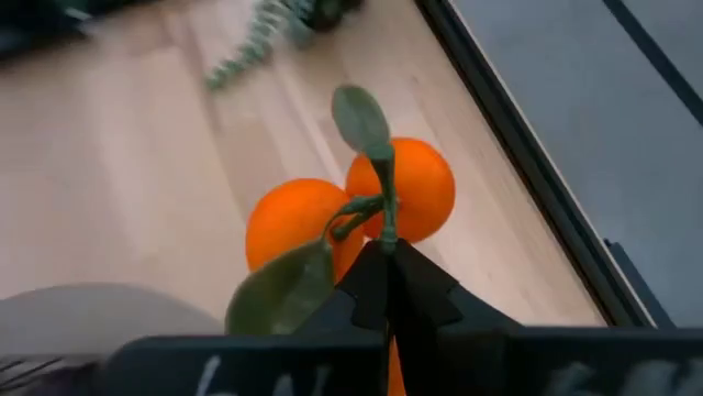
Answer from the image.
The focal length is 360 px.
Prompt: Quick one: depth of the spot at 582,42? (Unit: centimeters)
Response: 137.4 centimeters

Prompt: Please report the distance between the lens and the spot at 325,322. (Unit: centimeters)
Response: 6.0 centimeters

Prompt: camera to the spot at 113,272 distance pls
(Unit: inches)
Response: 11.4 inches

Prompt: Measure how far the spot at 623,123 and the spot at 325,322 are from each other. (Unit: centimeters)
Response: 160.9 centimeters

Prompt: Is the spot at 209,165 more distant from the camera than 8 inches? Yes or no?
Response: yes

